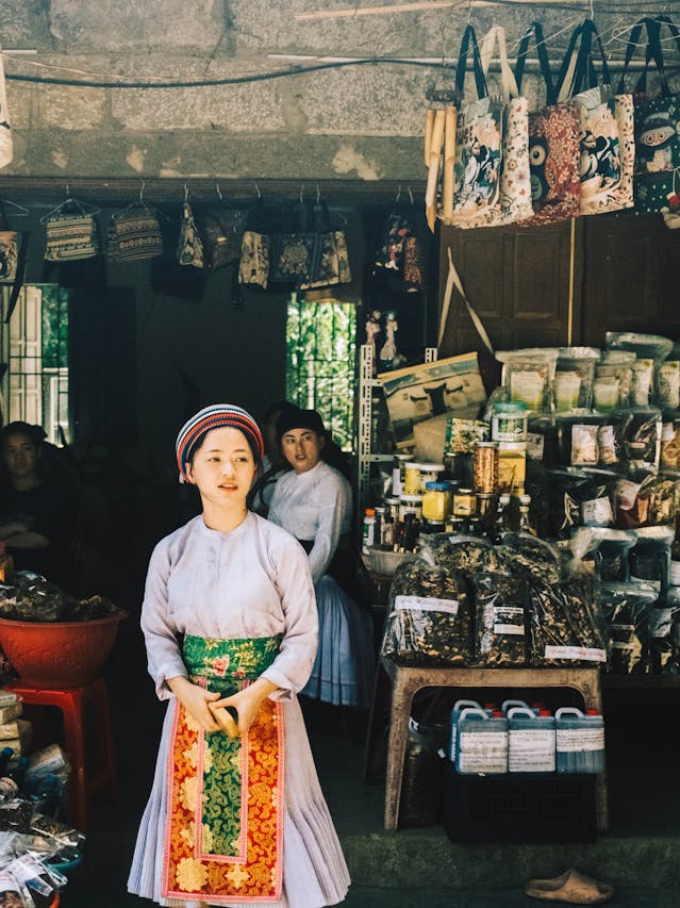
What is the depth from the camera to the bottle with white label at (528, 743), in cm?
410.2
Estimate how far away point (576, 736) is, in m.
4.12
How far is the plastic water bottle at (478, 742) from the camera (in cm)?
407.8
